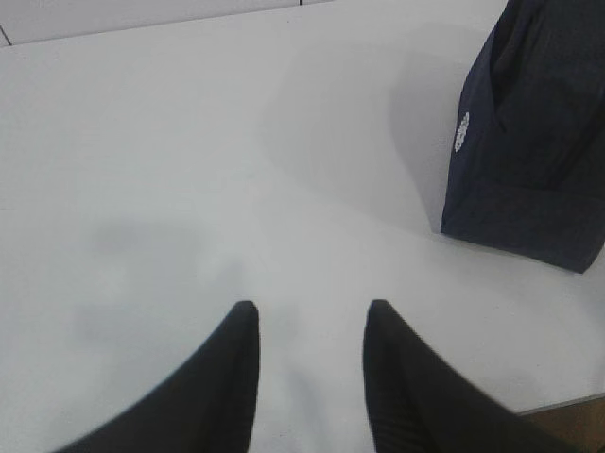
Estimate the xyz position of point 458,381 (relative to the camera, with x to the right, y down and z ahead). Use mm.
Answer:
(27, 30, 82)

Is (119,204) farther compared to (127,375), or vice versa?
(119,204)

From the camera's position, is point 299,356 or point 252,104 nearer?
point 299,356

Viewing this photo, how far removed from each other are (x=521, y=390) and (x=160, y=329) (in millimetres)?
278

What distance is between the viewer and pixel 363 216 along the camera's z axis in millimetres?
437

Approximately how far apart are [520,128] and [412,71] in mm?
277

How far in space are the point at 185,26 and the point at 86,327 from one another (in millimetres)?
431

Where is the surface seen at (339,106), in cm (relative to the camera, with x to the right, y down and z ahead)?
(4.2, -12.0, 53.0)

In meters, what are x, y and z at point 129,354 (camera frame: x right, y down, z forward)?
(-0.135, 0.113, 0.368)

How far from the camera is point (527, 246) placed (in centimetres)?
38.6

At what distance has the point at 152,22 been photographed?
64.3 cm

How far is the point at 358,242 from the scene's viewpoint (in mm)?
420

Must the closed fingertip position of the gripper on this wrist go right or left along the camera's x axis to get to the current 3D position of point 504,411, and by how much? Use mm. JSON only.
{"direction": "right", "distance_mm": 29}

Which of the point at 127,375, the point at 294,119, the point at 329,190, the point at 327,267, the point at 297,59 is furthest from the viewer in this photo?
the point at 297,59

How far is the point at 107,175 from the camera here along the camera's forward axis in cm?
48.2

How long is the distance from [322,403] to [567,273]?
0.759ft

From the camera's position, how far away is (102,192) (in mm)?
468

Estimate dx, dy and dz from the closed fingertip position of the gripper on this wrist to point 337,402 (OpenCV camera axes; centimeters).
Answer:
(2.3, 10.8, 21.9)

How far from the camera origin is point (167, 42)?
24.35 inches

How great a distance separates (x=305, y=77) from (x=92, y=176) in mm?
266

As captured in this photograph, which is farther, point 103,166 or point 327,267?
point 103,166

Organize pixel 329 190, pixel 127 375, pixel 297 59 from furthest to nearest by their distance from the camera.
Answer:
pixel 297 59, pixel 329 190, pixel 127 375

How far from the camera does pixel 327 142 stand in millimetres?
497

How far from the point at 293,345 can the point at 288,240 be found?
9.9 centimetres

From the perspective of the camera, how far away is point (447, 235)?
412 millimetres

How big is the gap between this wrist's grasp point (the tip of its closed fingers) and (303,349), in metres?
0.255

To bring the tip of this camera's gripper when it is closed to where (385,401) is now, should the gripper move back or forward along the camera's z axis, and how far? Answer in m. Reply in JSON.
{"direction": "back", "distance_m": 0.025}
